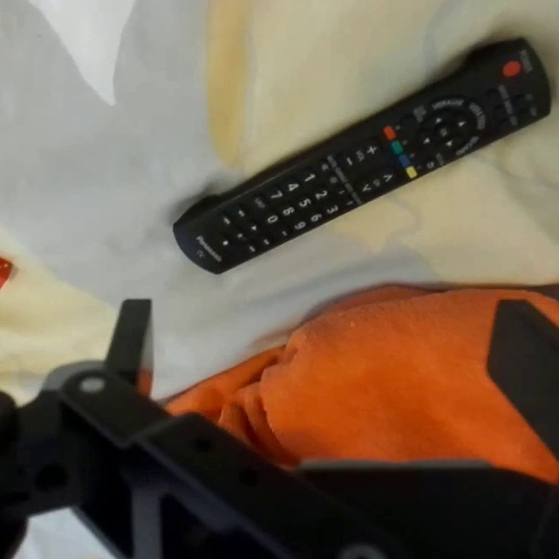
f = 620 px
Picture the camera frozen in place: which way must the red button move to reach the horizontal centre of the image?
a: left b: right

a

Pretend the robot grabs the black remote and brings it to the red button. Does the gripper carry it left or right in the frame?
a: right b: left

a

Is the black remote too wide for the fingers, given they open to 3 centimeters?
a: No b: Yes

b

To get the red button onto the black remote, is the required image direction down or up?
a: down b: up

a

